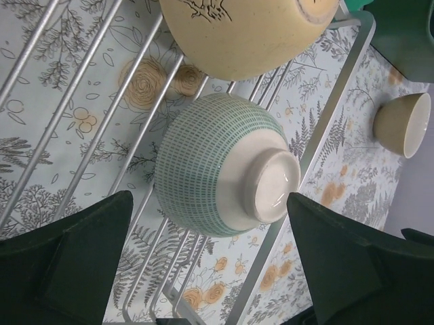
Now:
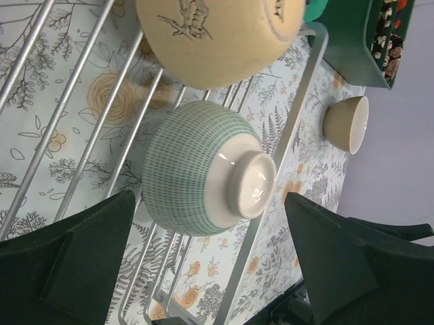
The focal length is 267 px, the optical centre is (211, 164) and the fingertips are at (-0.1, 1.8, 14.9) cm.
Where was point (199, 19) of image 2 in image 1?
out of view
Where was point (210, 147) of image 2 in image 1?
[226, 140]
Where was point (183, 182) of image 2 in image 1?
[194, 175]
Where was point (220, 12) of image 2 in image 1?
out of view
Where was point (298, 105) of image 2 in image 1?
[335, 99]
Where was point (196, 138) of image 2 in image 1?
[211, 130]
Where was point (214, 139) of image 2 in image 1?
[231, 132]
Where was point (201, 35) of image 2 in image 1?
[220, 16]
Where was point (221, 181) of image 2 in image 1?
[235, 178]
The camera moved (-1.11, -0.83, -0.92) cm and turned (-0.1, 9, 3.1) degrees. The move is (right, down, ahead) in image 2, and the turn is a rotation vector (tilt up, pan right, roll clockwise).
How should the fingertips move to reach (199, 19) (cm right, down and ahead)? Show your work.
In image 1: out of view, so can't triangulate
Depth: about 13.9 cm
Right of the camera: about -0.6 cm
Down from the camera: about -7.7 cm
Offset = (right, down, depth) - fingertips = (-0.6, -7.7, 13.9) - (-0.1, 1.8, 14.9) = (-0.5, -9.5, -1.0) cm
If I closed now, would that point be between the fingertips? no
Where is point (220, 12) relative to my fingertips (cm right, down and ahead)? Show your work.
In image 1: out of view, so can't triangulate
Depth: about 13.6 cm
Right of the camera: about 0.4 cm
Down from the camera: about -7.9 cm
Offset = (right, down, depth) - fingertips = (0.4, -7.9, 13.6) - (-0.1, 1.8, 14.9) = (0.5, -9.7, -1.3) cm
If I closed now, would that point be between the fingertips? no
